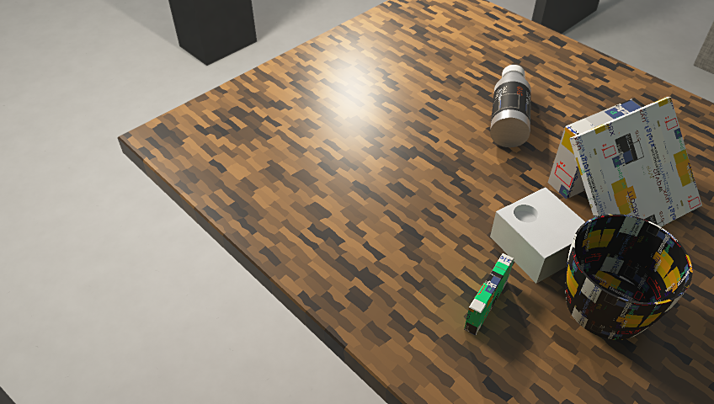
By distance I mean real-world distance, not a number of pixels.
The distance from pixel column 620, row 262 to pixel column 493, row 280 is 14.3 cm.
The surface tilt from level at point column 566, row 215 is 0°.
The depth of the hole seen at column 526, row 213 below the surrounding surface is 1.0 cm.
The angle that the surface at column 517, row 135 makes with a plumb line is 0°.
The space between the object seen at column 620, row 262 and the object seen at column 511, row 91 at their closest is 18.4 cm.
